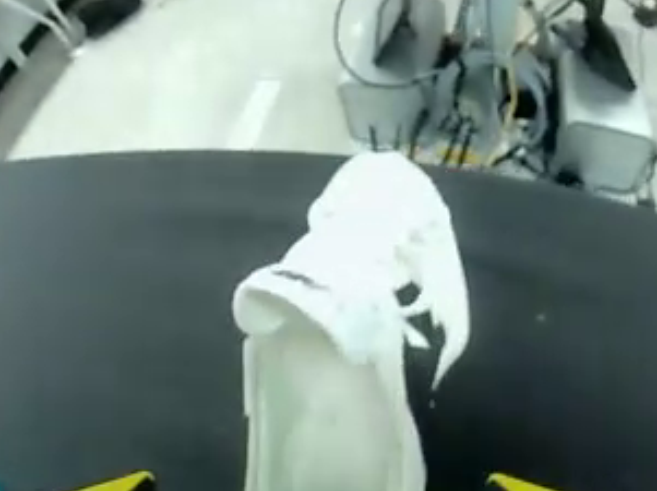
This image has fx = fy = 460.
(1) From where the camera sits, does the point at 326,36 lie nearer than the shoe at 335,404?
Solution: Nope.
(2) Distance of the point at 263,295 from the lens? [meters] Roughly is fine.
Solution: 0.18m.
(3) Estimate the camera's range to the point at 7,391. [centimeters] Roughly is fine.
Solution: Roughly 37cm from the viewpoint.
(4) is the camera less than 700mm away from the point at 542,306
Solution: Yep.
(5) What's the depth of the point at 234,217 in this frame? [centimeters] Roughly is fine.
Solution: The depth is 39cm.
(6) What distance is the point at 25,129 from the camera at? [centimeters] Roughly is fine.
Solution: Approximately 211cm.
